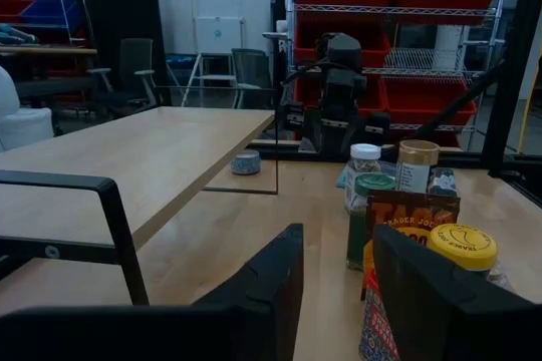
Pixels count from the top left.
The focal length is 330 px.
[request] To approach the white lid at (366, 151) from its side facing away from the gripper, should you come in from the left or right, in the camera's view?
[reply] right
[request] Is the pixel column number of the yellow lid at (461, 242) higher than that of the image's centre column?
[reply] yes
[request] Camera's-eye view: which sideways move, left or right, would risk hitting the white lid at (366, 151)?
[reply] right
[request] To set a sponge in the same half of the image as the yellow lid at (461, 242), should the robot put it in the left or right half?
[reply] right
